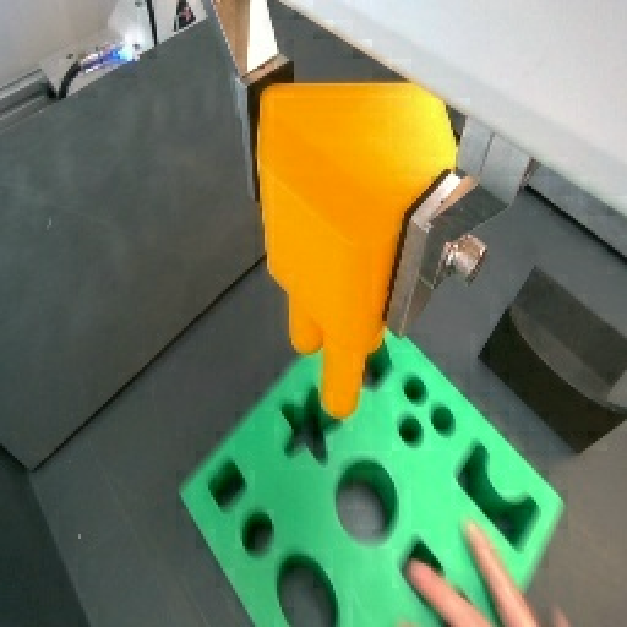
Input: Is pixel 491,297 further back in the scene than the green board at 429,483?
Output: yes
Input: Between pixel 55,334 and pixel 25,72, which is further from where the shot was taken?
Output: pixel 25,72
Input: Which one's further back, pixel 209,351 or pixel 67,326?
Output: pixel 209,351
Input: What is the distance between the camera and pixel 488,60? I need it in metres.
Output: 0.064
